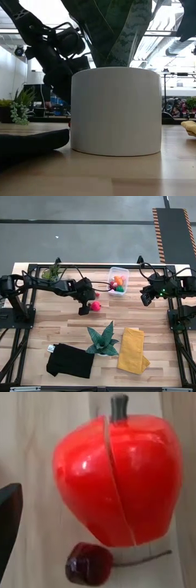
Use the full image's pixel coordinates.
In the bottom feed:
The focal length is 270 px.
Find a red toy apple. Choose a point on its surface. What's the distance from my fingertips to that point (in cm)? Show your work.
Where the fingertips would meet: at (116, 497), depth ≈ 11.0 cm
Red toy apple: at (119, 482), depth ≈ 10.3 cm
Forward = object depth - fingertip depth = 10.3 - 11.0 = -0.7 cm
Right of the fingertips ≈ 0.1 cm
Down from the fingertips ≈ -0.7 cm
Total distance = sqrt(forward^2 + right^2 + down^2) = sqrt((-0.7)^2 + 0.1^2 + (-0.7)^2) = 1.0 cm
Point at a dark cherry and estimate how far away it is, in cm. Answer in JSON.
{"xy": [90, 564], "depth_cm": 12.3}
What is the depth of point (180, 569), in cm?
13.8
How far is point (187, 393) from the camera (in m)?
0.17
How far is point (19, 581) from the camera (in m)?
0.13
